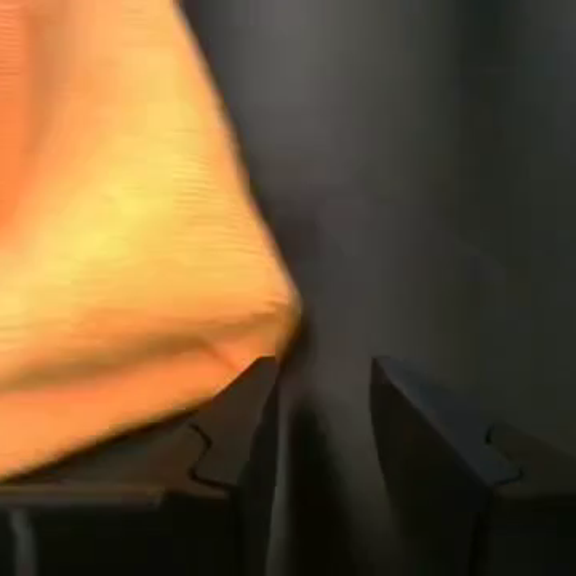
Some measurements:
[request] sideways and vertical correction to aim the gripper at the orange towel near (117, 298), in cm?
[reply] left 4.4 cm / up 1.7 cm
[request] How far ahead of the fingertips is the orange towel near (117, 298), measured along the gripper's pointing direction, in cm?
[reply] roughly 0.5 cm
